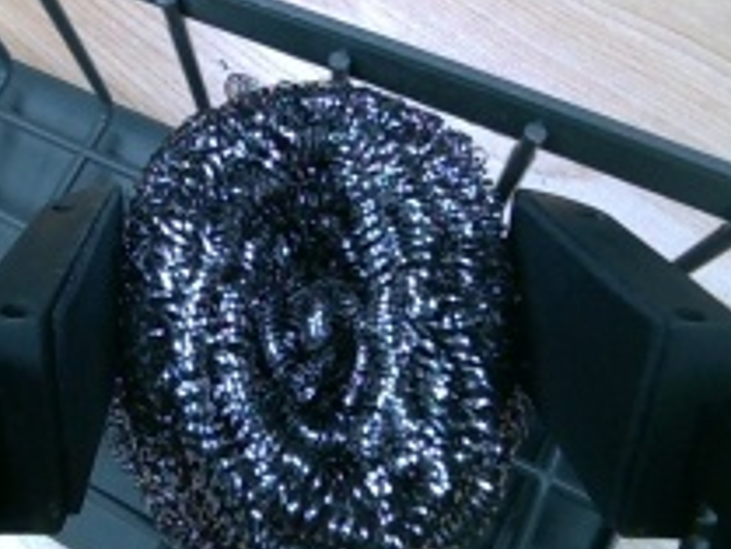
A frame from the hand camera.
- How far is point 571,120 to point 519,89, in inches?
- 0.3 in.
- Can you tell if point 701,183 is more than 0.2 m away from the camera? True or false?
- False.
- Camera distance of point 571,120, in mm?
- 98 mm.
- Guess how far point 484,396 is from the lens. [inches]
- 3.6 in.
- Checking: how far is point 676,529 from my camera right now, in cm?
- 8.1 cm.
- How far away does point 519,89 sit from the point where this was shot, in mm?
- 98 mm.
